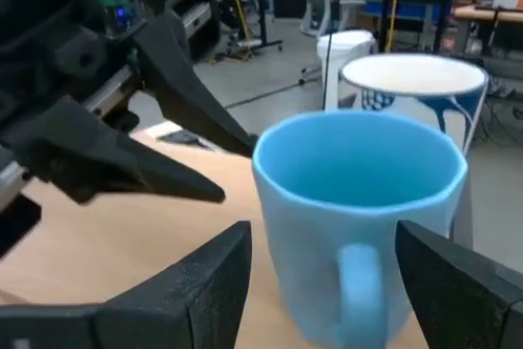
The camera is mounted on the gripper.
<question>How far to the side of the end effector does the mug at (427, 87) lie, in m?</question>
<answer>Best guess: 0.058 m right.</answer>
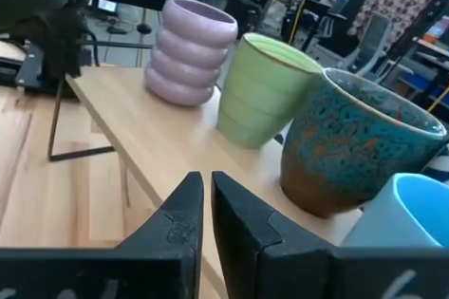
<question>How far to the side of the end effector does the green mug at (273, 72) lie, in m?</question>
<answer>Best guess: 0.074 m right.</answer>
